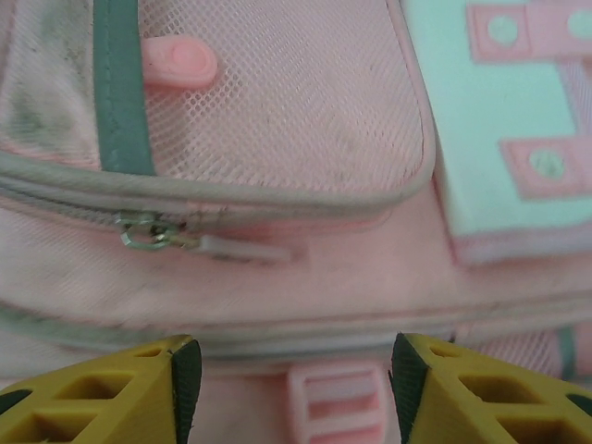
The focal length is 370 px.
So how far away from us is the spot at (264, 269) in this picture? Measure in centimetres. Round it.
Roughly 11 centimetres

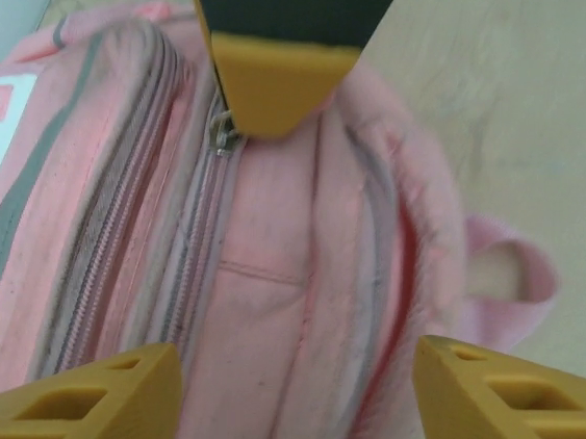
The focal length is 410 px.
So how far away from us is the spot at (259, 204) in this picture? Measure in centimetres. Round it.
Roughly 14 centimetres

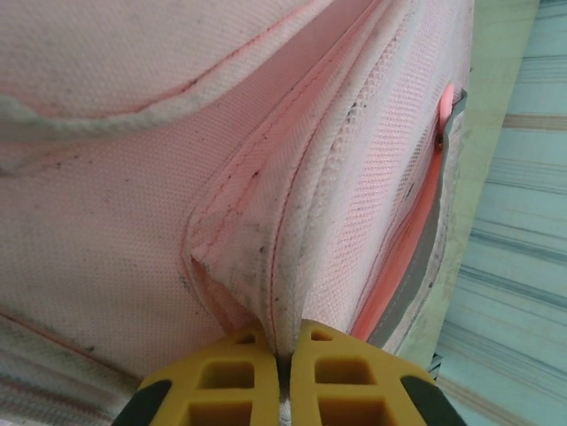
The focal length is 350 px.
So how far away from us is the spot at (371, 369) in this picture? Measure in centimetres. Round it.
Roughly 7 centimetres

